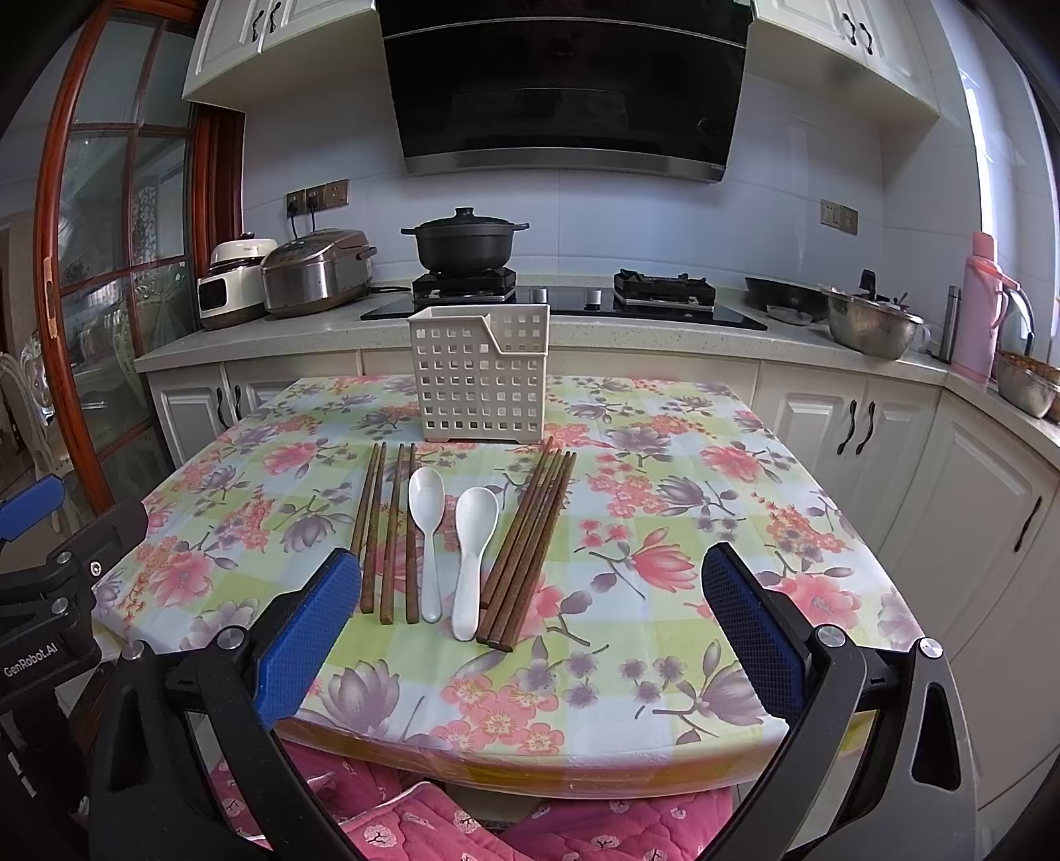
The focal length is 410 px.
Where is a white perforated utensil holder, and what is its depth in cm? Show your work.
Position in the image: (476, 357)
Edges: (415, 373), (544, 373)
Size in the image = 544 - 415 = 129 px
Actual size ≈ 14.1 cm
Distance = focal length · actual size / size in the image = 410 · 14.1 / 129 = 44.8 cm
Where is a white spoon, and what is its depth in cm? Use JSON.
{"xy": [476, 506], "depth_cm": 33.6}
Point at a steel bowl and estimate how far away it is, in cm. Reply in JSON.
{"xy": [862, 315], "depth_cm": 57.4}
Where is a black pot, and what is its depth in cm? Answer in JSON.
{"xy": [465, 243], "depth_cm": 79.2}
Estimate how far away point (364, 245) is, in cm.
97.6
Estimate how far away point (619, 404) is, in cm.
57.9
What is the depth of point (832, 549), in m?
0.286
